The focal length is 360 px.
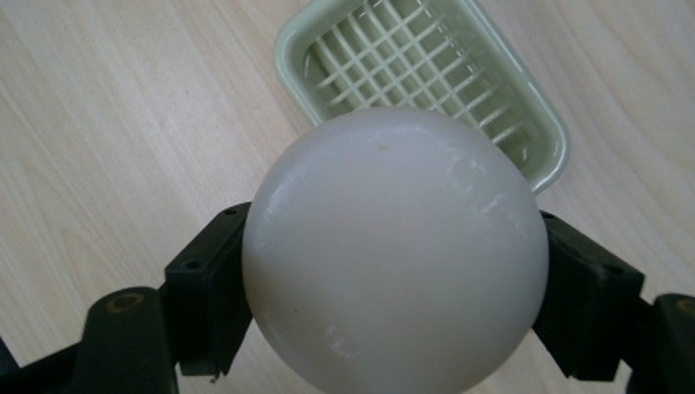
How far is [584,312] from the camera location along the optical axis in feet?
0.222

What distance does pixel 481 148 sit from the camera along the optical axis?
72mm

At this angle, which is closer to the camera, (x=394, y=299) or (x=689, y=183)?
(x=394, y=299)

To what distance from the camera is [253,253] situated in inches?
2.97

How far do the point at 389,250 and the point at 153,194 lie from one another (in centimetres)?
16.9

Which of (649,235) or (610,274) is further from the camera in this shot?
(649,235)

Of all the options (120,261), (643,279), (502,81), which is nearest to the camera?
(643,279)

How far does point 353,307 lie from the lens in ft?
0.234

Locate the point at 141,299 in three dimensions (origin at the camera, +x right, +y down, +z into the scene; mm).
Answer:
(-37, 18, 64)

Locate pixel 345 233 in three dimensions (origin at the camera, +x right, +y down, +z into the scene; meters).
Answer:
(0.000, 0.007, 0.070)

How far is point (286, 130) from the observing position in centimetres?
18.6

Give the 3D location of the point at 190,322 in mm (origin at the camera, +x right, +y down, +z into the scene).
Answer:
(-29, 24, 66)

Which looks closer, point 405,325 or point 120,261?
point 405,325

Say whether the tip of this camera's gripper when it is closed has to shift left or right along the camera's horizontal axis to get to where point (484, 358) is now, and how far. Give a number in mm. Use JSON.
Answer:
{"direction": "right", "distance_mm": 20}

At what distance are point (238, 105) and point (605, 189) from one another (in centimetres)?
19.1

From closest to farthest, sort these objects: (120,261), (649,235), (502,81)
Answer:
(502,81)
(649,235)
(120,261)

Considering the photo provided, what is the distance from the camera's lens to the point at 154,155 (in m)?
0.193

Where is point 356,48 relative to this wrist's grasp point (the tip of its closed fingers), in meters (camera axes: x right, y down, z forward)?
(-0.004, -0.075, 0.053)

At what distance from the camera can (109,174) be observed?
0.195 m

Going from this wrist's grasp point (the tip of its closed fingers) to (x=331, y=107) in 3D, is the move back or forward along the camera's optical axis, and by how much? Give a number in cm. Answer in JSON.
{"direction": "forward", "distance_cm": 5.2}

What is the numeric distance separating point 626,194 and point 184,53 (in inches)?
9.33

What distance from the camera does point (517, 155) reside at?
0.163m

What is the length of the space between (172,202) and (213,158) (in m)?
0.034

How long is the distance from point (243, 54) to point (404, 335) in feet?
0.545

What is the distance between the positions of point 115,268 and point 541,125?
228 mm

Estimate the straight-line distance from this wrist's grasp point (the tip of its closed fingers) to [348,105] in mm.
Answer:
74

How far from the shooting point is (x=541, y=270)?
0.075 m
